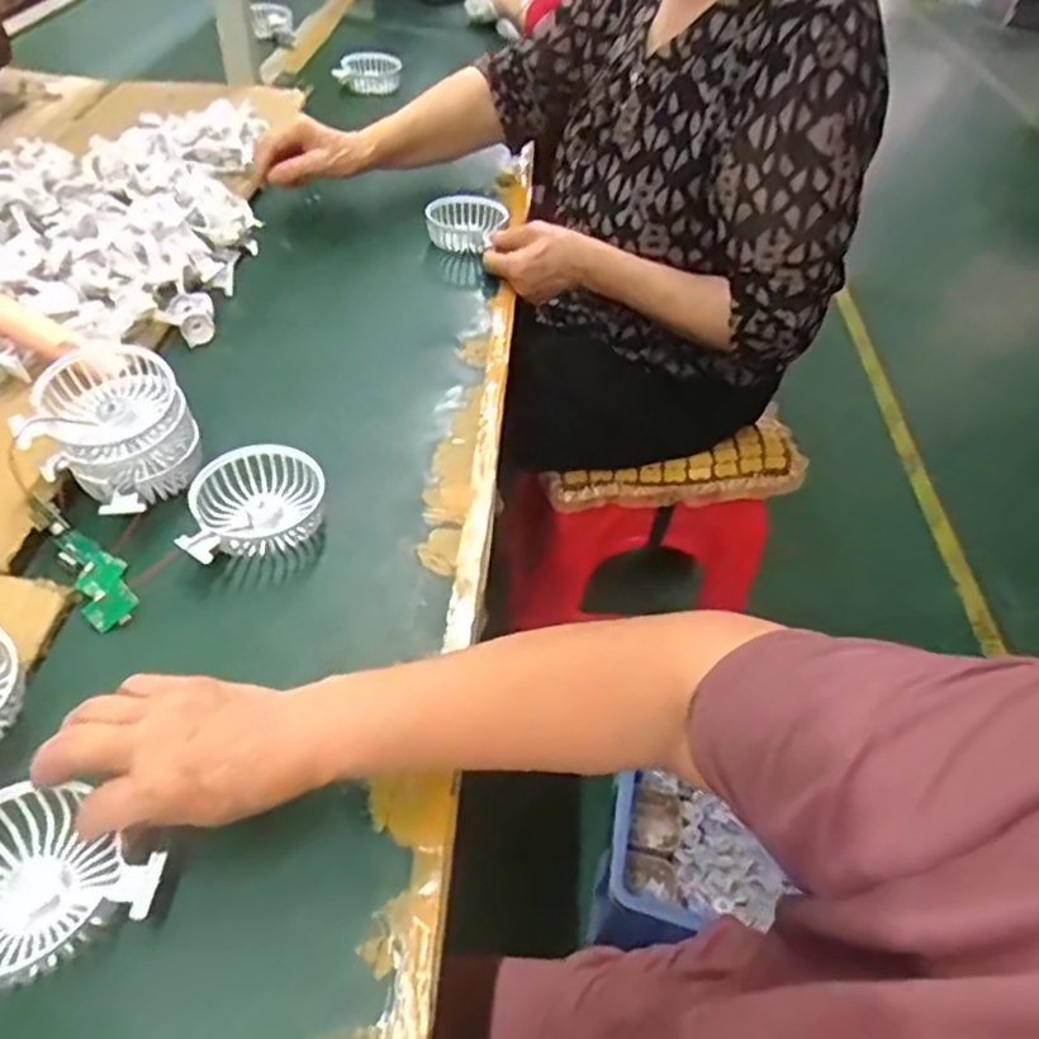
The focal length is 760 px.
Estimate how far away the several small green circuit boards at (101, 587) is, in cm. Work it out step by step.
Endpoints: (69, 528), (112, 631)
Actual span: about 7.2 cm
Apparent span = sqrt((112 - 69)^2 + (631 - 528)^2) = 112 px
Depth = focal length * actual span / apparent span = 760 * 7.2 / 112 = 48.9 cm
